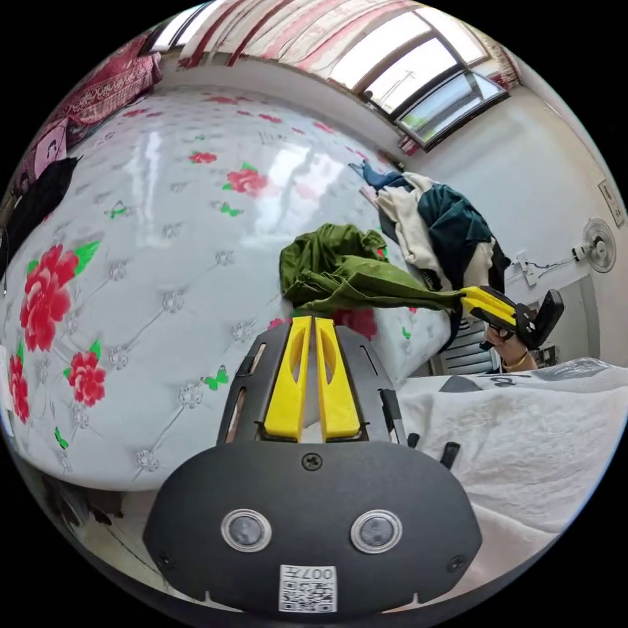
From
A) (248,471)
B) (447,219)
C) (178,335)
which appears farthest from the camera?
(447,219)

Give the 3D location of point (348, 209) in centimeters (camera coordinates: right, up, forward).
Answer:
(10.5, 37.3, 55.1)

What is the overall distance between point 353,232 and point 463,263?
0.527 meters

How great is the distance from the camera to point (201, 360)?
219mm

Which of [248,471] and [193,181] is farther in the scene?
[193,181]

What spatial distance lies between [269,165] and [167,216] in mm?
368

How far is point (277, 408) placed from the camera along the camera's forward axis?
0.068 metres

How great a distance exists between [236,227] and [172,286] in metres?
0.169

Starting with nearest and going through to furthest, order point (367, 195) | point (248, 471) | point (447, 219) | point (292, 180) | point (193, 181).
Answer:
point (248, 471) < point (193, 181) < point (292, 180) < point (447, 219) < point (367, 195)

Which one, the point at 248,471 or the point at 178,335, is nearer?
the point at 248,471

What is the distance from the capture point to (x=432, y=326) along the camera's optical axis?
0.575 m

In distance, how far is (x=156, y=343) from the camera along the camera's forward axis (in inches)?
7.53

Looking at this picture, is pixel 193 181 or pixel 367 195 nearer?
pixel 193 181

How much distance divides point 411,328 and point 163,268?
0.589m

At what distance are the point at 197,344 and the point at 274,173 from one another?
1.684 ft

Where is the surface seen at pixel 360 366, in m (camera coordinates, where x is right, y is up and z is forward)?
(0.021, -0.023, 0.087)

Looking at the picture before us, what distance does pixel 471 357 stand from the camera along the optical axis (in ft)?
4.930

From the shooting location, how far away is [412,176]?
73.2 centimetres

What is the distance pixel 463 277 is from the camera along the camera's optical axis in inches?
24.45

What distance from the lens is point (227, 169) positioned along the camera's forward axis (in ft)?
1.147

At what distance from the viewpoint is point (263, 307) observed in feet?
0.965

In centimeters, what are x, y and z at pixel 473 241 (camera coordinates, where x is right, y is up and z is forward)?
(64.3, 32.0, 54.9)

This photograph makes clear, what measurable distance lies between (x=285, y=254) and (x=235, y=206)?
16.5 centimetres
